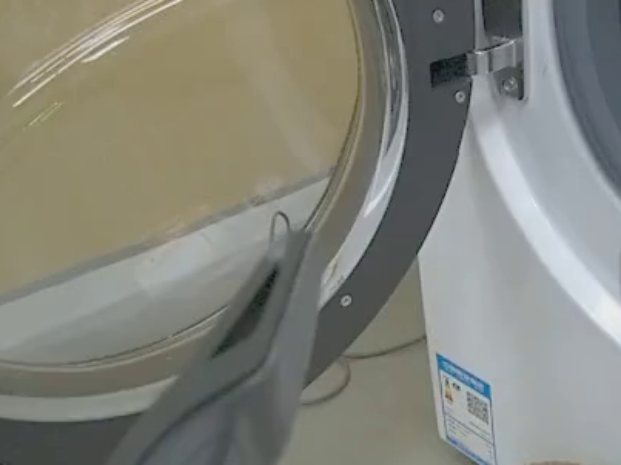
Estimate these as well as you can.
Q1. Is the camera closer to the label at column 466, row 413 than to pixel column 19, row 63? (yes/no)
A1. no

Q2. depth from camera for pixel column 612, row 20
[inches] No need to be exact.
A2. Roughly 18 in.

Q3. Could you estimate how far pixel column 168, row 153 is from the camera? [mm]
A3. I'd say 428 mm.

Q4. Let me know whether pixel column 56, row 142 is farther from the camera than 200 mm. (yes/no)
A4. yes

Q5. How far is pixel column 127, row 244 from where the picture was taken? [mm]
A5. 435 mm or so.

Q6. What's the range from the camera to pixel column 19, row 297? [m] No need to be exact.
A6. That's 0.43 m.

